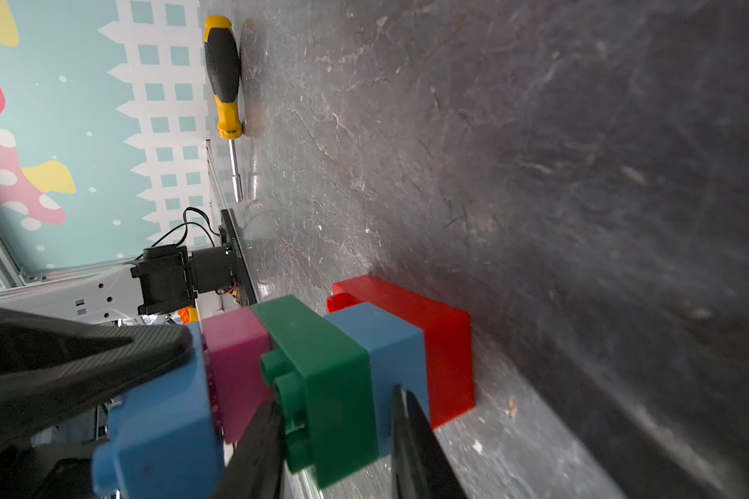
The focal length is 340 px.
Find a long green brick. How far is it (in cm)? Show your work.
Position in the image: (318, 365)
Endpoints: (277, 399), (370, 375)
Span in pixels = √((370 - 277)² + (399 - 375)²) = 96 px
True span ≈ 2.5 cm
Distance = focal length × true span / span in pixels = 340 × 2.5 / 96 = 8.9 cm
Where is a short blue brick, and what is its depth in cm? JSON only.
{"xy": [392, 340], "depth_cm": 9.6}
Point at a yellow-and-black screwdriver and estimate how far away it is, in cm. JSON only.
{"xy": [217, 35], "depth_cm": 31.7}
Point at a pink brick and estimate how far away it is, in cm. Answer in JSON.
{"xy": [235, 334], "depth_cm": 11.1}
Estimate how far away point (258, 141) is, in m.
0.32
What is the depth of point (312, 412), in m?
0.08
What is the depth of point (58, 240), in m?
0.72
